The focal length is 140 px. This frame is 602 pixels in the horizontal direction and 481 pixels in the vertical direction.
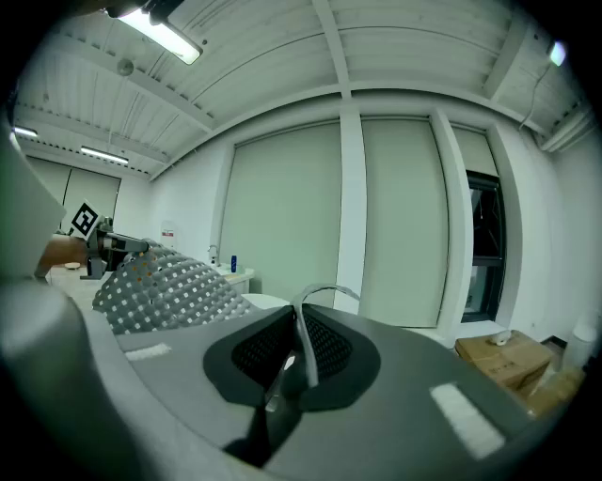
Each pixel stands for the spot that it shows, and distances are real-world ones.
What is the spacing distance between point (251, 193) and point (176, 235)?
1586mm

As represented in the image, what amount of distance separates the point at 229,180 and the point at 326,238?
1506 millimetres

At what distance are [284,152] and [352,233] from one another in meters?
1.175

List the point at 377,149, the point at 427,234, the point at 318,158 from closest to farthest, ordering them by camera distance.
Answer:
the point at 427,234 → the point at 377,149 → the point at 318,158

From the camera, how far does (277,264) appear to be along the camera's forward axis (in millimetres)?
1406

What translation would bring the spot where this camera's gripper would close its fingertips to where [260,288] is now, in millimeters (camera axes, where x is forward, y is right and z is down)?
(1355, -437, 500)

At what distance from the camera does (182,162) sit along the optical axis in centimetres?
210.6

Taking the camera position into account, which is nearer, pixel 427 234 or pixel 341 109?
pixel 427 234

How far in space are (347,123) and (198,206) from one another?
83.08 inches

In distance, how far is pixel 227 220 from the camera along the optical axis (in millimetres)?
1691

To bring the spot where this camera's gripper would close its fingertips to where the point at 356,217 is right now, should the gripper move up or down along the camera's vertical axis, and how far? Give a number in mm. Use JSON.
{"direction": "up", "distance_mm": 213}

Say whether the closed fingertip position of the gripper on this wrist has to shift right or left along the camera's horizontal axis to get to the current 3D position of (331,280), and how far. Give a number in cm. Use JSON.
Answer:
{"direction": "right", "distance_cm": 28.3}

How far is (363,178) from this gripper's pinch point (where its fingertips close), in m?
1.182

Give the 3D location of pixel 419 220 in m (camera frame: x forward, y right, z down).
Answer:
(0.962, 0.983, -0.149)

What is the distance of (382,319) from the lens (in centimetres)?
101.7

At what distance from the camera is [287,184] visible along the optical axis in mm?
1422

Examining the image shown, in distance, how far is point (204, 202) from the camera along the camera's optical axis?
167.8 centimetres

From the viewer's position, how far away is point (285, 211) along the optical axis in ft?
4.628

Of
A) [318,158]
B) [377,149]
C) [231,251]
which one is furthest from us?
[231,251]

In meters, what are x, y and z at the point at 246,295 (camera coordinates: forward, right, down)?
(1.073, -0.442, 0.470)

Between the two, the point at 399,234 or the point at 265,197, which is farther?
the point at 265,197

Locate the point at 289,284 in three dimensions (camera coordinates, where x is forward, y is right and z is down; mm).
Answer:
(1353, -114, 454)

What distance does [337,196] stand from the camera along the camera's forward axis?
1250 millimetres

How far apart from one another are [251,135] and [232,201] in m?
0.917

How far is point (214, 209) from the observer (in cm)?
161.6

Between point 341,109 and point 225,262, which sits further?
point 225,262

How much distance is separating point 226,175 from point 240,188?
1.130 feet
